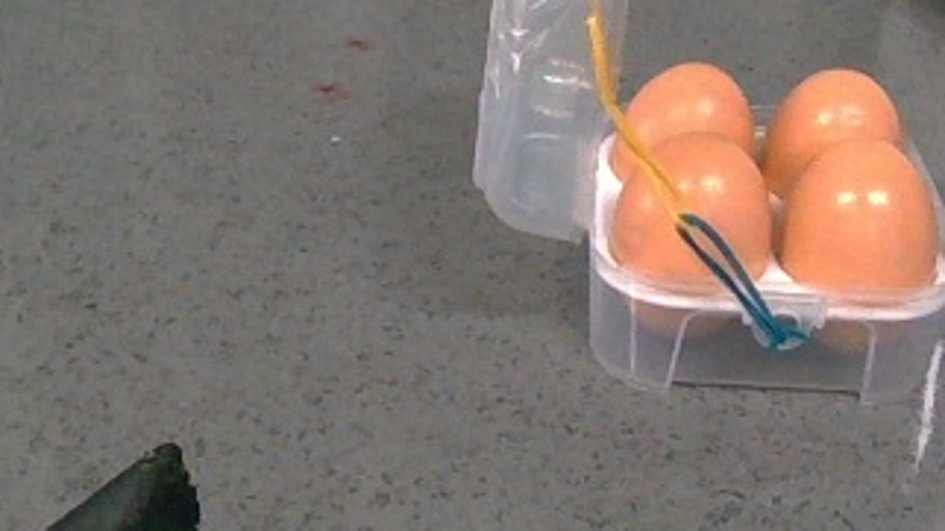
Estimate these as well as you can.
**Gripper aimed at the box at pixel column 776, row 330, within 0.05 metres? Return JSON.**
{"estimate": false}

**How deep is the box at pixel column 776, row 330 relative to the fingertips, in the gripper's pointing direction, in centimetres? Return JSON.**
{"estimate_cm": 16.8}

